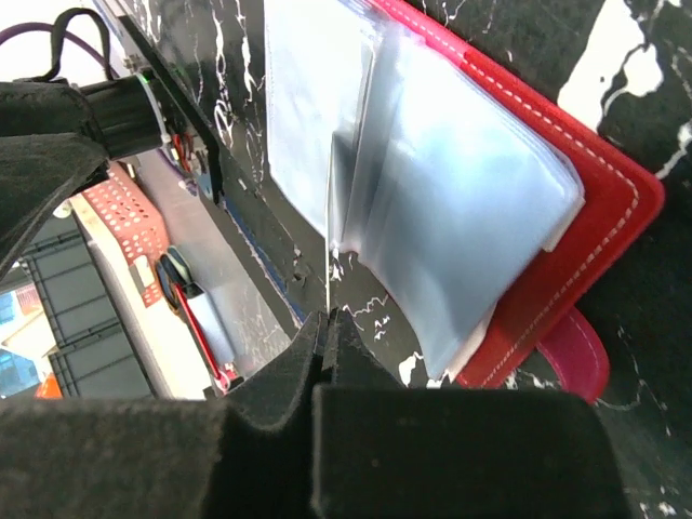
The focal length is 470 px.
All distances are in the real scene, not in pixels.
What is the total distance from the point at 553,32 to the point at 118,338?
2496 mm

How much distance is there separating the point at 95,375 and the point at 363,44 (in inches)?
95.31

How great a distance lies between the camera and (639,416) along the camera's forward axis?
4.64 inches

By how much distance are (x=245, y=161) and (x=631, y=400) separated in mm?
247

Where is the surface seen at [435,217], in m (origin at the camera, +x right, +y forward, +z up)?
(0.026, 0.138, 0.012)

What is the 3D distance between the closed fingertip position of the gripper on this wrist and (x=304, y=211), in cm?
6.8

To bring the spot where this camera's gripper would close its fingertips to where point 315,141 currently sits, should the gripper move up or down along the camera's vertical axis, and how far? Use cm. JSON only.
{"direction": "up", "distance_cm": 6.2}

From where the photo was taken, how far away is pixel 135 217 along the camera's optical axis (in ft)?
2.456

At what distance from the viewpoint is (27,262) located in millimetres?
2461

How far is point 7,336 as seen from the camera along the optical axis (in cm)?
246.1

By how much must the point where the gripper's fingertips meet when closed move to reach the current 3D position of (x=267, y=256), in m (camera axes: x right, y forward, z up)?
(-0.053, 0.203, 0.021)

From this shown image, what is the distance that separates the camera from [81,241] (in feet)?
8.403

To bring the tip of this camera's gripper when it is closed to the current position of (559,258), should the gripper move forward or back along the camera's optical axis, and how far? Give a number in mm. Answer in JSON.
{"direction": "back", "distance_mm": 37}

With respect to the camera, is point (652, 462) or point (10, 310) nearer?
point (652, 462)

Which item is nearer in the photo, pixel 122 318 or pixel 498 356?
pixel 498 356

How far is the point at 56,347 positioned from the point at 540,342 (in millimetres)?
2565

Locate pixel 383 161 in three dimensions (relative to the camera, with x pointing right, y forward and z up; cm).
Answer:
(1.2, 15.2, 3.2)

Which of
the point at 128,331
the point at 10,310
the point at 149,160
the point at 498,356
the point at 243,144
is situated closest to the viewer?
the point at 498,356

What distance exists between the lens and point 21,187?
0.490 ft

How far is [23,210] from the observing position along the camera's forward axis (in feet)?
0.512

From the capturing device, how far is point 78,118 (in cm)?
16.9

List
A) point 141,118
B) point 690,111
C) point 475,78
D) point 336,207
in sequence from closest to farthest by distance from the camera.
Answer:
point 690,111
point 475,78
point 336,207
point 141,118

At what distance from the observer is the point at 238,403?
0.242 ft

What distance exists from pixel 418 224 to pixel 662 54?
3.01 inches

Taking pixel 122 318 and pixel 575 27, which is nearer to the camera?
pixel 575 27

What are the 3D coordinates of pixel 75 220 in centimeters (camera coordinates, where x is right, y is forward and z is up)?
(-151.8, 263.5, 22.1)

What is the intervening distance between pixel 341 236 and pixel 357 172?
33 millimetres
